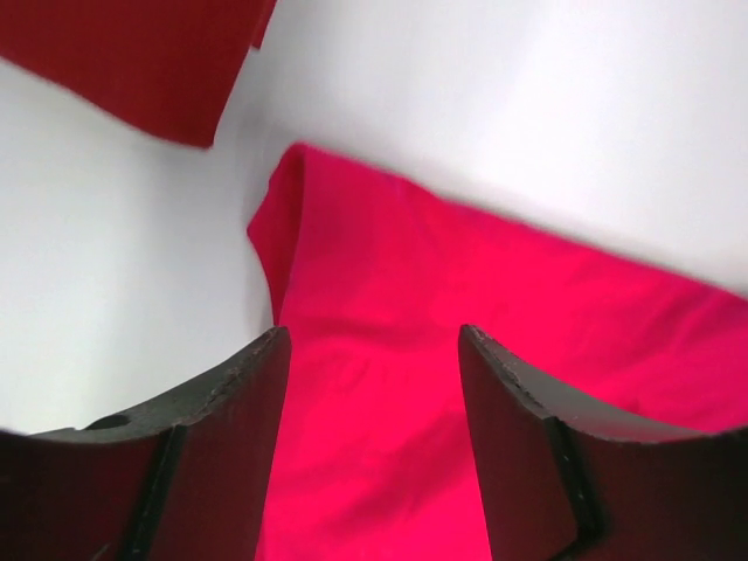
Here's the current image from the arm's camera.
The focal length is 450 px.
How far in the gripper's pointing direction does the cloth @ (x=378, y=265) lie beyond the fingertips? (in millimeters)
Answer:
57 mm
